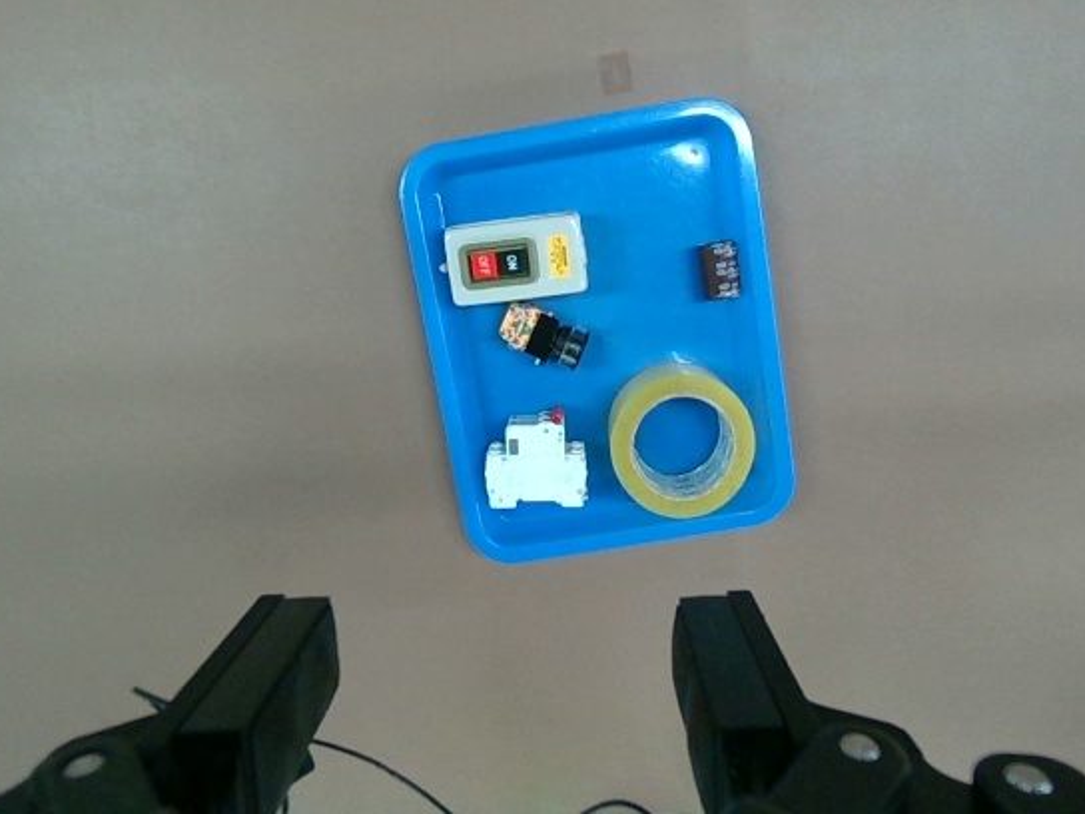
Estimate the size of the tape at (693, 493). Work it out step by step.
True size ≈ 11.8 cm
Endpoints: (624, 386), (733, 495)
Size in the image = sqrt((733 - 624)^2 + (495 - 386)^2) = 154 px
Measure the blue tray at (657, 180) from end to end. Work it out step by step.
True size ≈ 33.3 cm
Endpoints: (568, 122), (638, 544)
Size in the image = sqrt((638 - 568)^2 + (544 - 122)^2) = 428 px
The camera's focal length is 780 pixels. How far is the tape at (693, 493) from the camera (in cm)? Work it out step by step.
Distance = focal length * true size / size in the image = 780 * 11.8 / 154 = 59.8 cm
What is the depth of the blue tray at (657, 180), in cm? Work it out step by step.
Distance = focal length * true size / size in the image = 780 * 33.3 / 428 = 60.7 cm
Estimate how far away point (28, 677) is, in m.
0.676
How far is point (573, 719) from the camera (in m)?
0.678
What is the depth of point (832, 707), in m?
0.676
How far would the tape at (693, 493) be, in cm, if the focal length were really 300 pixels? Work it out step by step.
Distance = focal length * true size / size in the image = 300 * 11.8 / 154 = 23.0 cm
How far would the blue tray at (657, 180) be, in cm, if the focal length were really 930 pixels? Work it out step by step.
Distance = focal length * true size / size in the image = 930 * 33.3 / 428 = 72.4 cm
